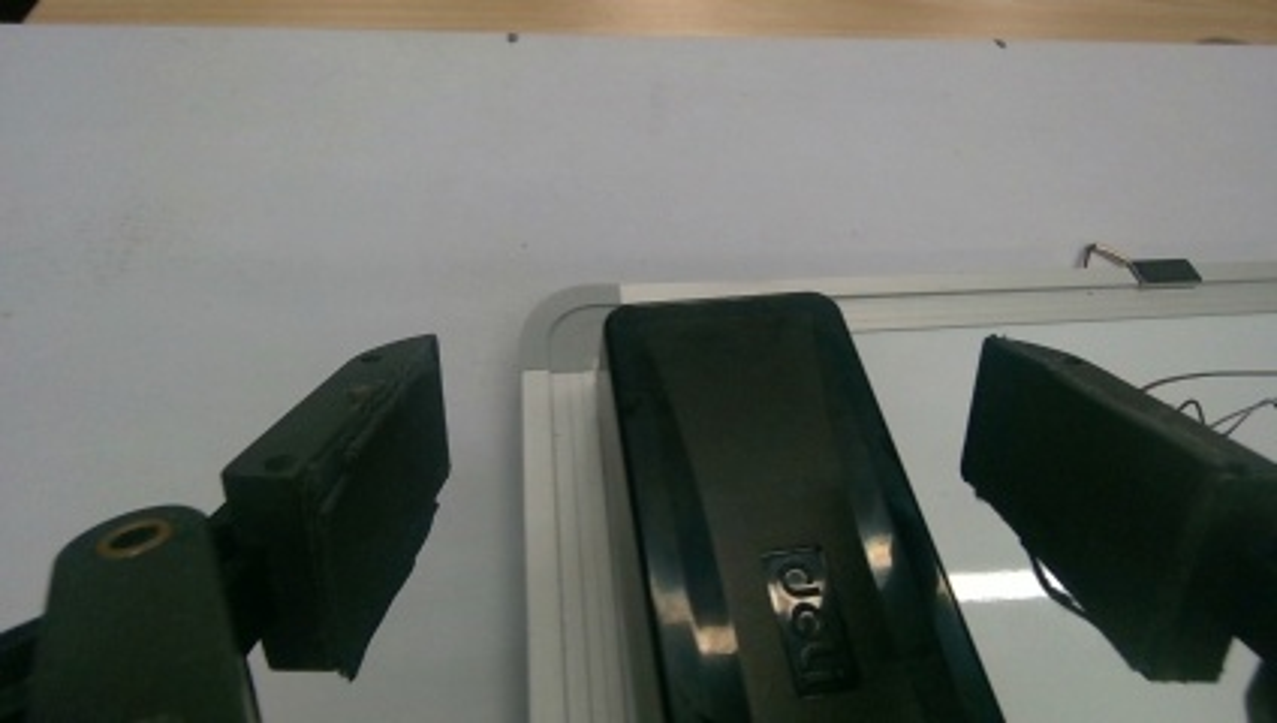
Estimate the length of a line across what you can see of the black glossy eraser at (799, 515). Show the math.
True span ≈ 4.8 cm
Endpoints: (637, 541), (914, 498)
Span in the image = √((914 - 637)² + (541 - 498)²) = 280 px
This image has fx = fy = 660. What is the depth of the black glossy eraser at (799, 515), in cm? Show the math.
Depth = focal length × true span / span in the image = 660 × 4.8 / 280 = 11.3 cm
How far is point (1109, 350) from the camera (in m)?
0.170
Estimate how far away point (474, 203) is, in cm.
19.7
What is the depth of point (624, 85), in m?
0.236
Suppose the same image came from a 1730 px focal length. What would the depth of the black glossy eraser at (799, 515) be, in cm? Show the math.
Depth = focal length × true span / span in the image = 1730 × 4.8 / 280 = 29.7 cm
